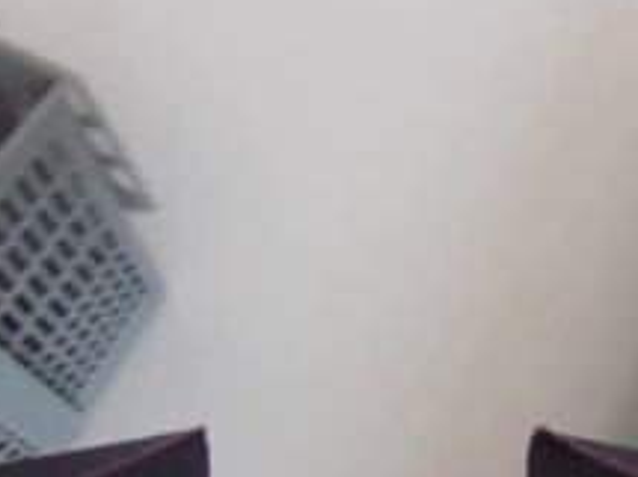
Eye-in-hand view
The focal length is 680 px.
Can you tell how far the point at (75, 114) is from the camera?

approximately 0.178 m

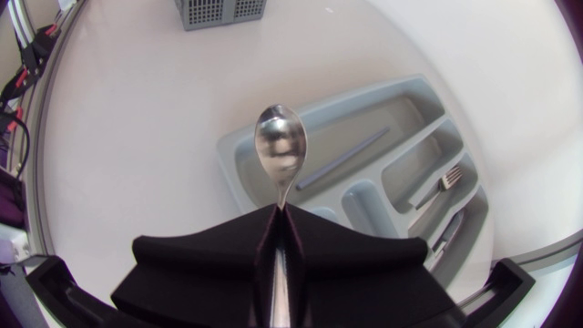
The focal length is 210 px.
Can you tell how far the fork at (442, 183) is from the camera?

approximately 0.268 m

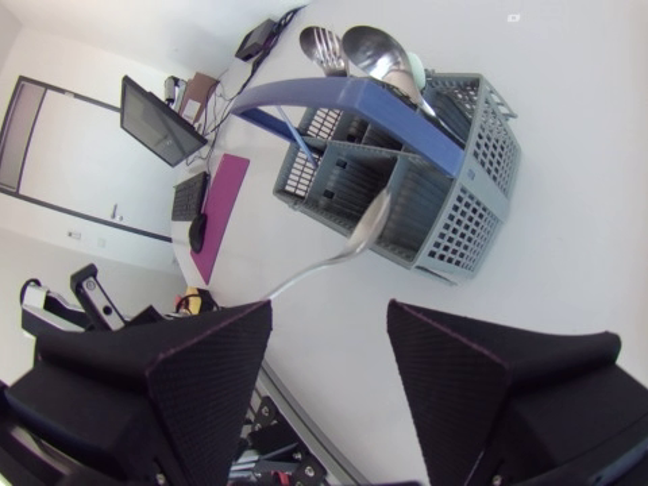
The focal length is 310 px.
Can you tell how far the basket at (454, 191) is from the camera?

approximately 0.184 m

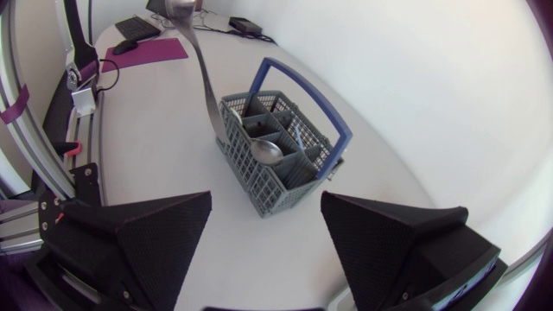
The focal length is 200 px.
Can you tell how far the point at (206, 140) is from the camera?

approximately 0.429 m

